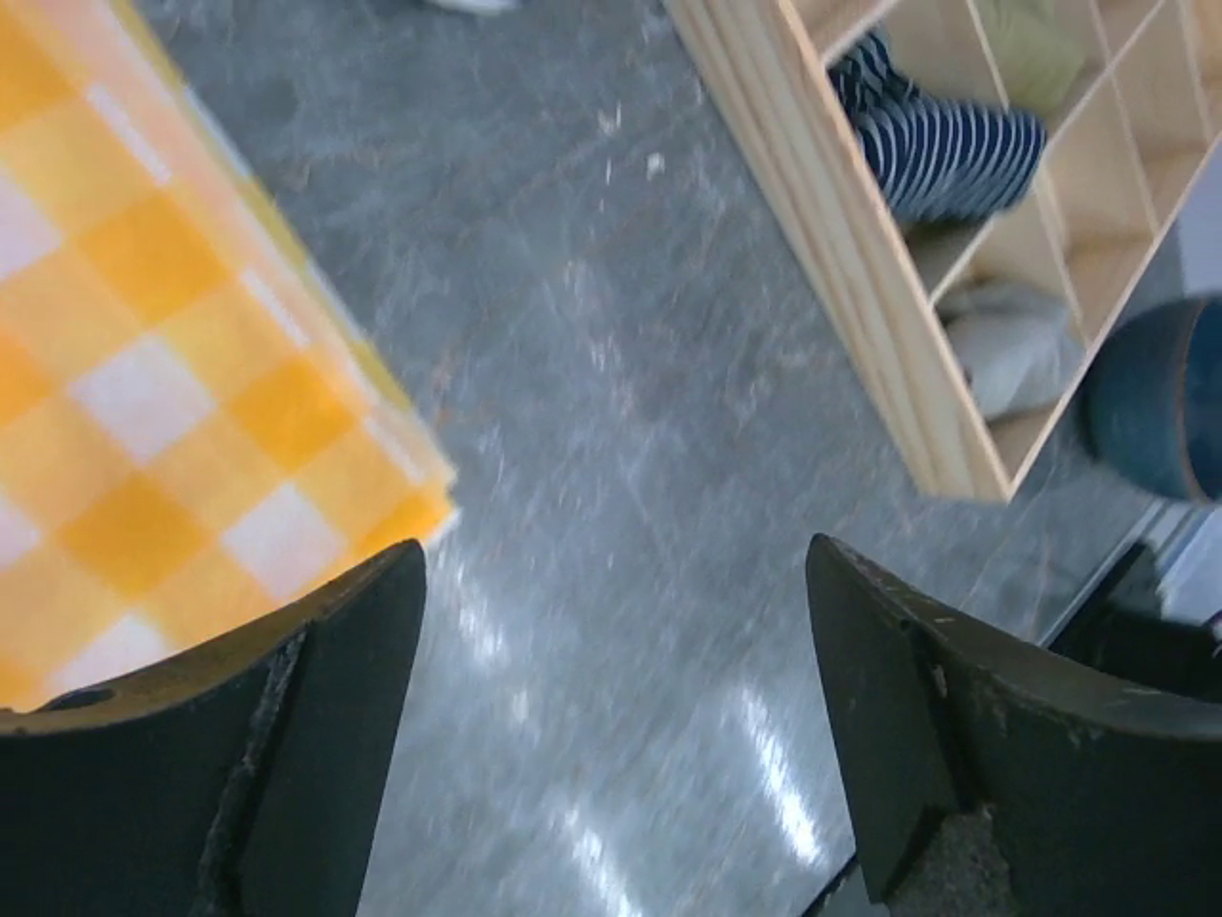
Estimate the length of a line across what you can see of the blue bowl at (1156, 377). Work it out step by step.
Physical size ≈ 11.5 cm
Edge pixels: (1153, 310), (1153, 491)
Apparent size = 491 − 310 = 181 px
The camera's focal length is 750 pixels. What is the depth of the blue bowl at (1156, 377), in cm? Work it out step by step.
Distance = focal length × physical size / apparent size = 750 × 11.5 / 181 = 47.7 cm
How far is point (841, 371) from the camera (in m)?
0.360
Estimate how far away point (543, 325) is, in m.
0.266
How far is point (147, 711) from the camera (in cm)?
6.8
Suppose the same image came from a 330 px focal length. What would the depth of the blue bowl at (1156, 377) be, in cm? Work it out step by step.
Distance = focal length × physical size / apparent size = 330 × 11.5 / 181 = 21.0 cm
